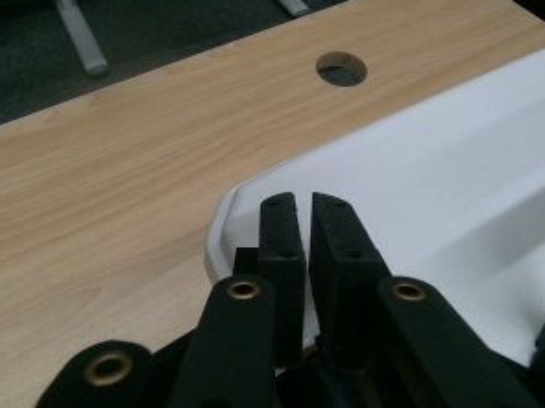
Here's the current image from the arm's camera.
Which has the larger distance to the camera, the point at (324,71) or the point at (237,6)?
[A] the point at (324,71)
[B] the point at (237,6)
B
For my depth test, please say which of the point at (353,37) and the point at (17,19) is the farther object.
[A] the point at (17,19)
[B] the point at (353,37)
A
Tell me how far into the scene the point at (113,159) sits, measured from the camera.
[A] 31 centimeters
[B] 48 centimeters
A
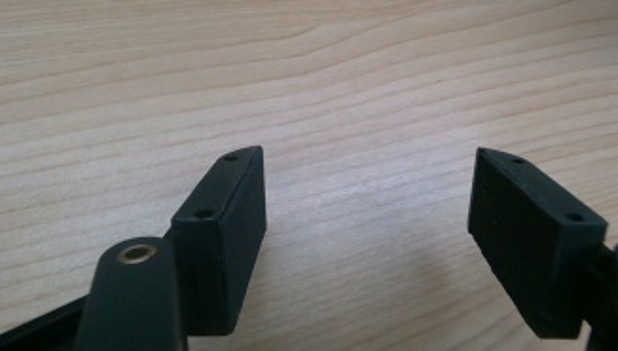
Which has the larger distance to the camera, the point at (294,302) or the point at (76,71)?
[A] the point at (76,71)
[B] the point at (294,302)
A
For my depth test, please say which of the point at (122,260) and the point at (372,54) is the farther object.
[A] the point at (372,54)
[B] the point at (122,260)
A
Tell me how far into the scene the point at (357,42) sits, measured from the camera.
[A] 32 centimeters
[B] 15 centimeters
B
